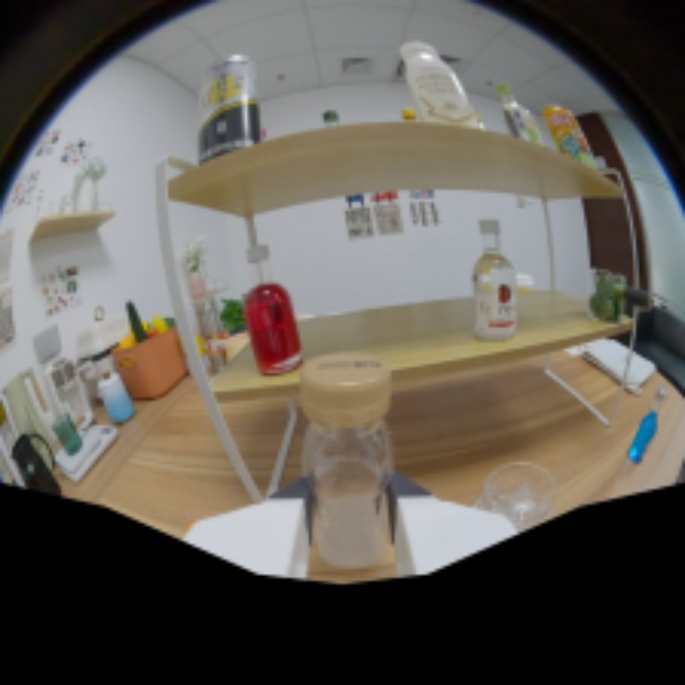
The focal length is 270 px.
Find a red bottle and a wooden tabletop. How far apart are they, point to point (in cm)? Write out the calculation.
Red bottle: at (273, 328), depth ≈ 19.0 cm
Wooden tabletop: at (460, 435), depth ≈ 31.6 cm
Offset across the image ≈ 24.5 cm
Depth offset = 31.6 - 19.0 = 12.6 cm
Distance = sqrt(offset across the image^2 + depth offset^2) = sqrt(24.5^2 + 12.6^2) = 27.6 cm
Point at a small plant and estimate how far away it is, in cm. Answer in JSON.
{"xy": [233, 316], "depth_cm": 130.5}
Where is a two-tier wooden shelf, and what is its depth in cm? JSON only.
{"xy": [399, 154], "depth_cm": 16.8}
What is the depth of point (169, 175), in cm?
103.6
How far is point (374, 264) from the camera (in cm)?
192.8
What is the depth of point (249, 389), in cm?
18.9
